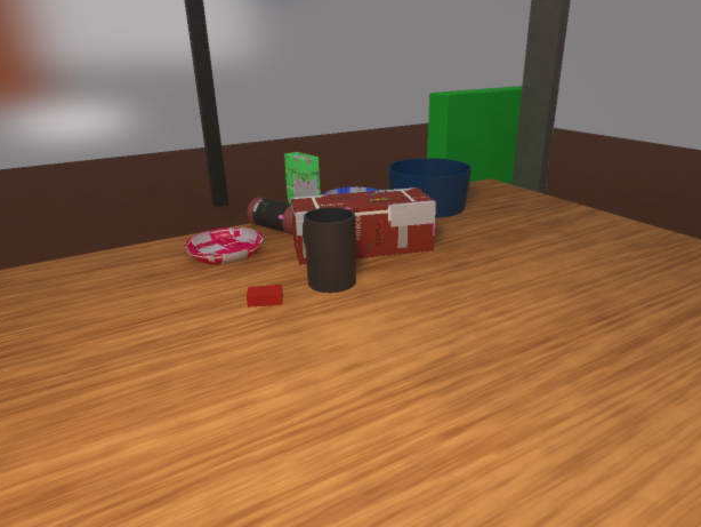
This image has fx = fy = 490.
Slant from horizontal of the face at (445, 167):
87°
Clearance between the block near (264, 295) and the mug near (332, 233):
1.6 inches
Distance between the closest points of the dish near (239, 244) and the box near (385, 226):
2.0 inches
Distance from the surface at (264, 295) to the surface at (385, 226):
9.0 inches
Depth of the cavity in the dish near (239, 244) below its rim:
0.6 inches
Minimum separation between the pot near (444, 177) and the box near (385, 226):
3.0 inches
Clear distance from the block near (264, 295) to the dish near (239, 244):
4.4 inches
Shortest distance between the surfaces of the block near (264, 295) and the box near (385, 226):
3.9 inches
